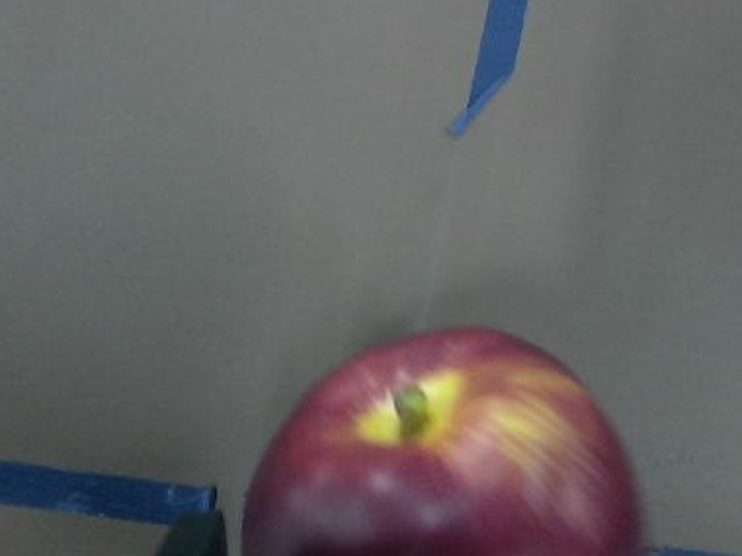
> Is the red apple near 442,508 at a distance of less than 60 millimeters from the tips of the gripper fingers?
yes
